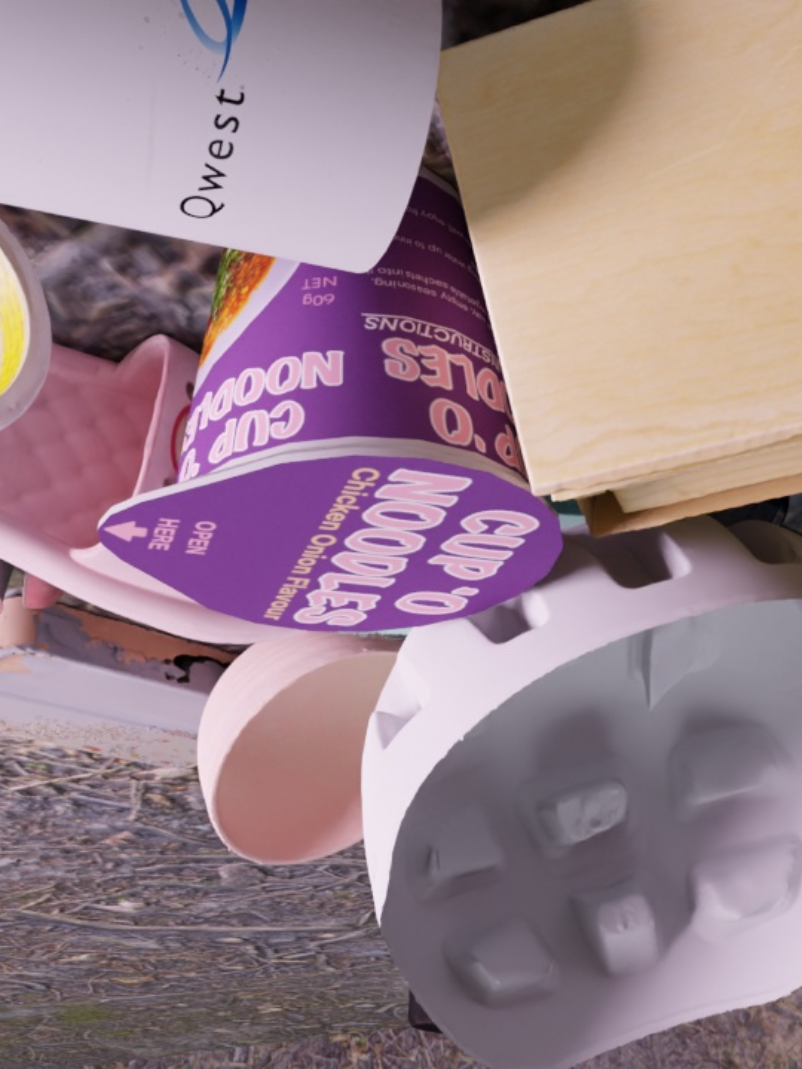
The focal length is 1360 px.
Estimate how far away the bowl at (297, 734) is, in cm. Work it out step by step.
Edge pixels: (297, 635), (297, 863)
True size ≈ 12.8 cm
Apparent size = 863 − 635 = 228 px
Distance from the camera = focal length × true size ÷ apparent size = 1360 × 12.8 ÷ 228 = 76.4 cm
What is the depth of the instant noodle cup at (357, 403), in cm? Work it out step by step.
Edge pixels: (98, 523), (560, 523)
True size ≈ 14.6 cm
Apparent size = 560 − 98 = 462 px
Distance from the camera = focal length × true size ÷ apparent size = 1360 × 14.6 ÷ 462 = 43.0 cm
